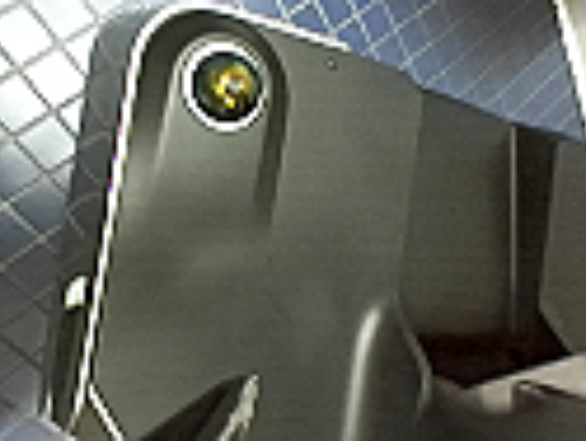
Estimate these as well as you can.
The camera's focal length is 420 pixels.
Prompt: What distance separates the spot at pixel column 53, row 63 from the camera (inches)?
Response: approx. 18.3 inches

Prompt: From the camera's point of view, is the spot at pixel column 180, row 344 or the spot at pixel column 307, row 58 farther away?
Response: the spot at pixel column 307, row 58

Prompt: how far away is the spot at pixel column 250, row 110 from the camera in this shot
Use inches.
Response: approx. 10.6 inches

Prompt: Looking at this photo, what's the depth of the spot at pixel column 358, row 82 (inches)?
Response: approx. 12.6 inches

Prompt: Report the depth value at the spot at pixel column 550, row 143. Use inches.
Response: approx. 17.1 inches

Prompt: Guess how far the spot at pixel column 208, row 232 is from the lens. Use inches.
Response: approx. 10.4 inches

